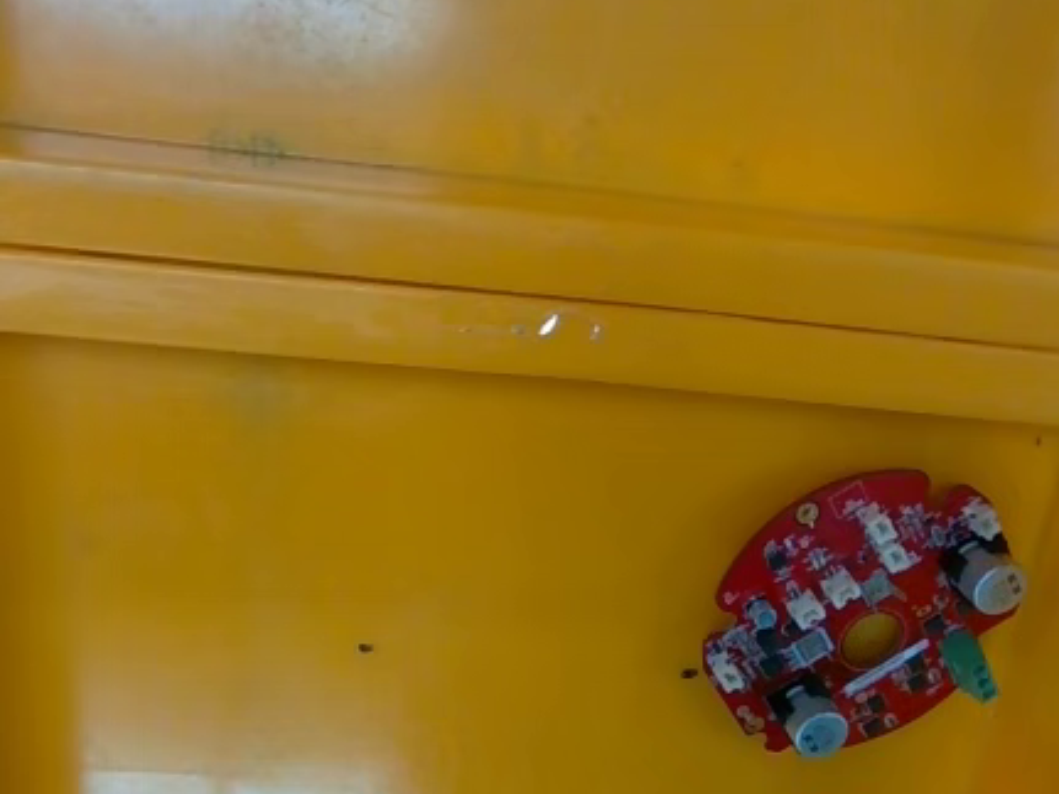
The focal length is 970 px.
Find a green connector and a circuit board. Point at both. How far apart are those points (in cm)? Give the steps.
Green connector: at (969, 667), depth ≈ 27.5 cm
Circuit board: at (861, 601), depth ≈ 27.1 cm
Offset across the image ≈ 3.7 cm
Depth offset = 27.5 − 27.1 = 0.4 cm
Distance = √(offset across the image² + depth offset²) = √(3.7² + 0.4²) = 3.7 cm
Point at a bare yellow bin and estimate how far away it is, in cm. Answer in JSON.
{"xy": [399, 310], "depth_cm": 18.1}
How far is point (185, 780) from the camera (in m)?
0.285
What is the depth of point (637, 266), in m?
0.182
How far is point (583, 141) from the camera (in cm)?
23.4
